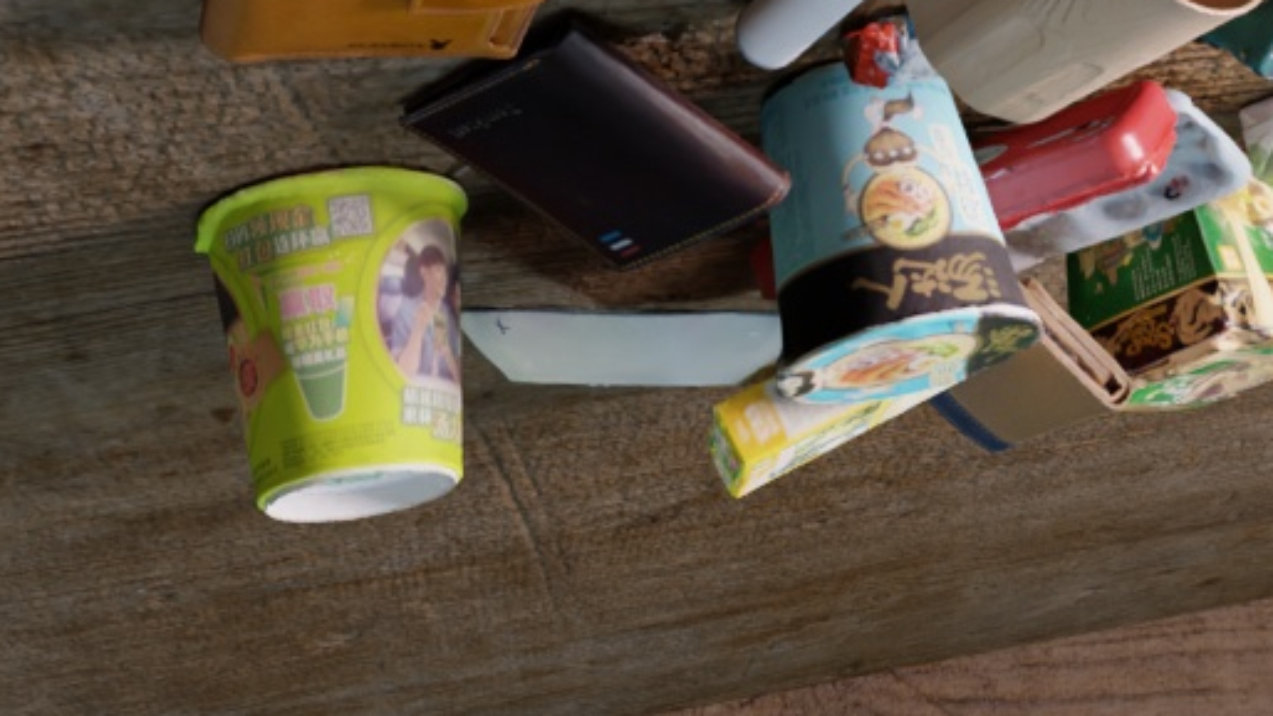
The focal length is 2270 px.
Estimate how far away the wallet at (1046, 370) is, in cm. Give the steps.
Opposite edges: (969, 439), (1082, 326)
Actual span ~ 7.8 cm
Apparent span = sqrt((1082 - 969)**2 + (439 - 326)**2) = 160 px
Distance = focal length * actual span / apparent span = 2270 * 7.8 / 160 = 110.7 cm
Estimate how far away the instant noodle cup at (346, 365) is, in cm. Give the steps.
Opposite edges: (335, 167), (335, 522)
Actual span ~ 14.5 cm
Apparent span = 522 - 167 = 355 px
Distance = focal length * actual span / apparent span = 2270 * 14.5 / 355 = 92.7 cm
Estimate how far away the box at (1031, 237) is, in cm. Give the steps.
Opposite edges: (769, 294), (1221, 126)
Actual span ~ 22.0 cm
Apparent span = sqrt((1221 - 769)**2 + (294 - 126)**2) = 482 px
Distance = focal length * actual span / apparent span = 2270 * 22.0 / 482 = 103.6 cm
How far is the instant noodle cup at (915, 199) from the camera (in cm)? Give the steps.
Opposite edges: (909, 41), (909, 392)
Actual span ~ 14.3 cm
Apparent span = 392 - 41 = 351 px
Distance = focal length * actual span / apparent span = 2270 * 14.3 / 351 = 92.5 cm
